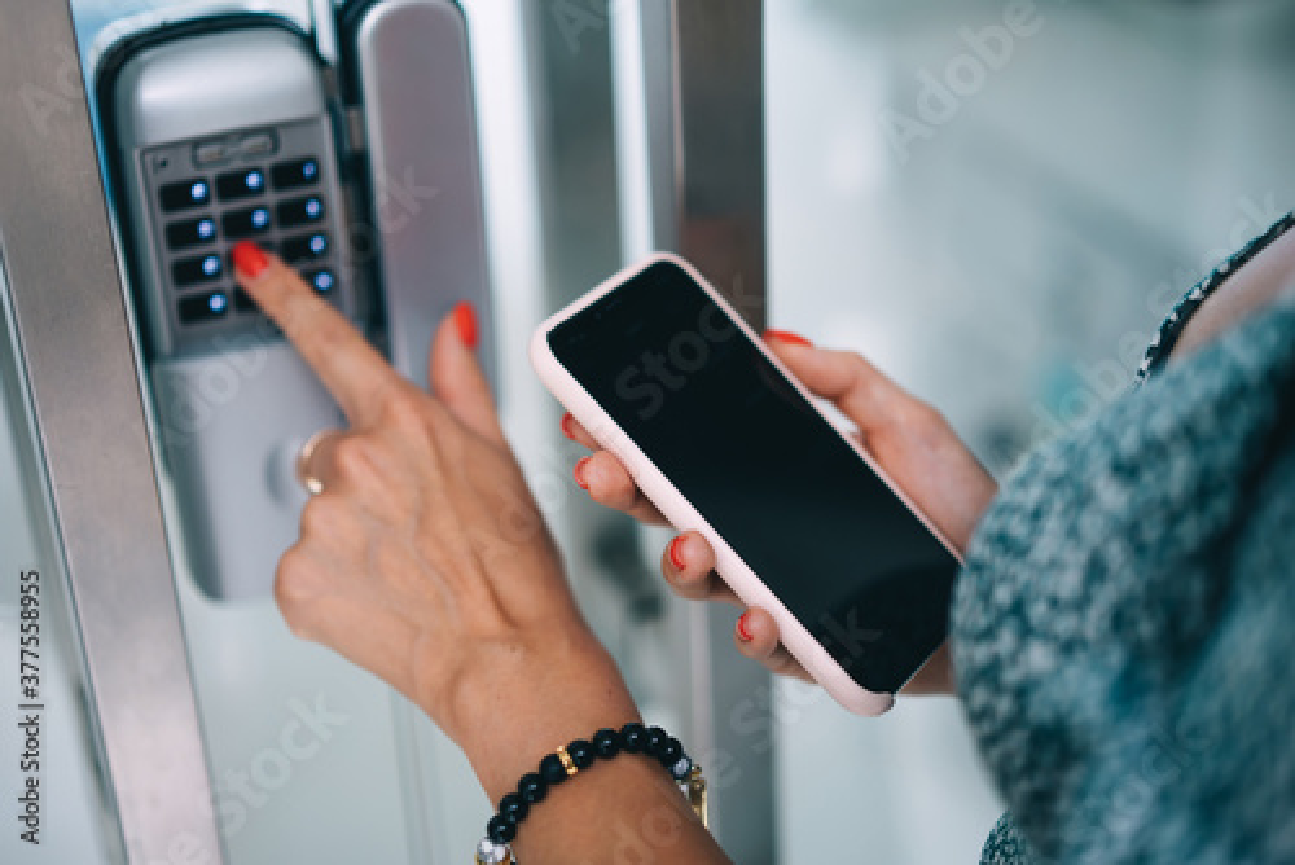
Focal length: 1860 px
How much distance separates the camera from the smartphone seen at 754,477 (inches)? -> I'd say 20.7 in.
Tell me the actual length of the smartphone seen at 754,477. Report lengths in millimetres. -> Looks like 139 mm.
